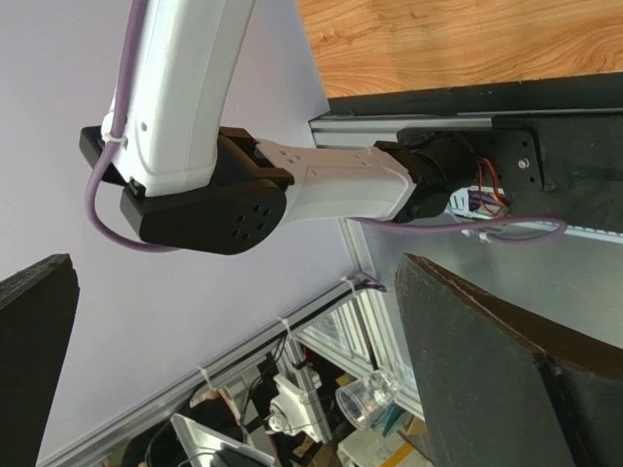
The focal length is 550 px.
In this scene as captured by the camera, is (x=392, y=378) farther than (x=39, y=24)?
Yes

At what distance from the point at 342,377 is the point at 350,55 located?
88.6cm

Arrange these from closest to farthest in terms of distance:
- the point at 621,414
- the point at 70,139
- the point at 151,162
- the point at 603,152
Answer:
the point at 621,414
the point at 151,162
the point at 603,152
the point at 70,139

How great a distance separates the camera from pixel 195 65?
0.938 feet

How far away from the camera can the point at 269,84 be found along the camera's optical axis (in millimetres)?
866

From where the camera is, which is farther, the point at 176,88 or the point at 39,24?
the point at 39,24

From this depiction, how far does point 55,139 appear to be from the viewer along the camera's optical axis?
69.6 cm

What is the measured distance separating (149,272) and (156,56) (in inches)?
22.37

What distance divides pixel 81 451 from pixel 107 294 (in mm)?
233

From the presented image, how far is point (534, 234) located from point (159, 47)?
51.0 cm

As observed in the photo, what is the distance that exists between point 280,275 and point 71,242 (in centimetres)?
34.7

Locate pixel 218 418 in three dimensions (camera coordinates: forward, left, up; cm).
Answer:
(94.5, 16.2, -31.6)

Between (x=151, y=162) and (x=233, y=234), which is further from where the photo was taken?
(x=233, y=234)

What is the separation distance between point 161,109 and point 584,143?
16.81 inches

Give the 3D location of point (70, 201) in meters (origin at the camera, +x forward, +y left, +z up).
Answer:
(0.722, 0.333, 0.043)

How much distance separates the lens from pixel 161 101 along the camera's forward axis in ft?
0.951

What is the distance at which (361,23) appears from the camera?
2.337ft

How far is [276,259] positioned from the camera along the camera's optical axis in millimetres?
918

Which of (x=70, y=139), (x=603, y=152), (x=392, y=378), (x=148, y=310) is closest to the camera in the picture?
(x=603, y=152)

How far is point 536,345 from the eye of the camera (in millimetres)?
91

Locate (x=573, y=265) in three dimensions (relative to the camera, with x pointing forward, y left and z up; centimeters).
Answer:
(63.2, -27.7, -3.3)

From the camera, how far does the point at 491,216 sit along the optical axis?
2.257 ft

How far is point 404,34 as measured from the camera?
66.4cm
